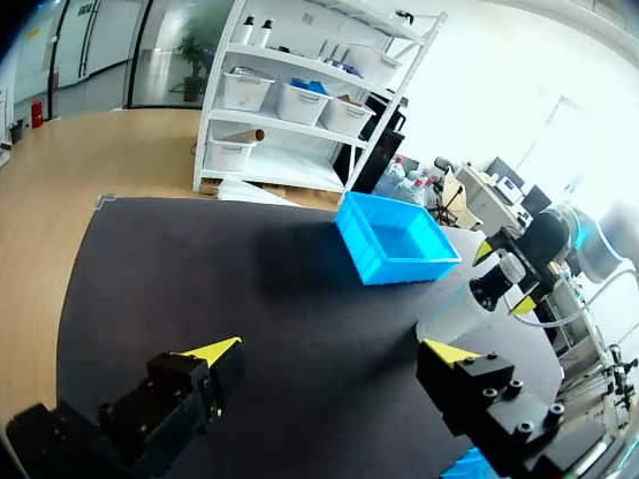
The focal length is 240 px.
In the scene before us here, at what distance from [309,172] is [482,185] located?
1.897m

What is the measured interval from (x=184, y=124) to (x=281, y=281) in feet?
8.060

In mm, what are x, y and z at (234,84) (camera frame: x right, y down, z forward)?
(-467, -844, 1063)

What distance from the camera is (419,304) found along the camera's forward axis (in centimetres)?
41.6

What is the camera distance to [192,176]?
151.8 centimetres

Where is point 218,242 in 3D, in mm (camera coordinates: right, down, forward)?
(-155, 3, 349)

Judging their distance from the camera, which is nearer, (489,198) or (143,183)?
(143,183)

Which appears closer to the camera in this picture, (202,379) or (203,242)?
(202,379)

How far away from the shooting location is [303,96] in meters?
1.190

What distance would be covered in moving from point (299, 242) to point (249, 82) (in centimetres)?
114.1

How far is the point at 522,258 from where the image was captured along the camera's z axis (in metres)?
0.273

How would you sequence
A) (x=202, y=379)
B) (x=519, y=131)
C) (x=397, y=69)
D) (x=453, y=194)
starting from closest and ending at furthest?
(x=202, y=379), (x=397, y=69), (x=453, y=194), (x=519, y=131)

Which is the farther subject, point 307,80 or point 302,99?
point 307,80

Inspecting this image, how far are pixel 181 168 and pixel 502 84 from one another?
320.7 cm

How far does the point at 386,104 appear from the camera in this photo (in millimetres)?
1515

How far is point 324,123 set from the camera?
1453mm

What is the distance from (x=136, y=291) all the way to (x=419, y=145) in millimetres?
2499

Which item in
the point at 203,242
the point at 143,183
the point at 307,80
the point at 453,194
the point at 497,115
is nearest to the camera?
the point at 203,242

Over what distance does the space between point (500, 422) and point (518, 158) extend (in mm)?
3839

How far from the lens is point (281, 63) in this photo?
4.289 ft

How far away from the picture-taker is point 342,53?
131.2 cm

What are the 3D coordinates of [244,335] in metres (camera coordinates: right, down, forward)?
(-0.091, 0.114, 0.266)

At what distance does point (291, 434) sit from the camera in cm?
19.7
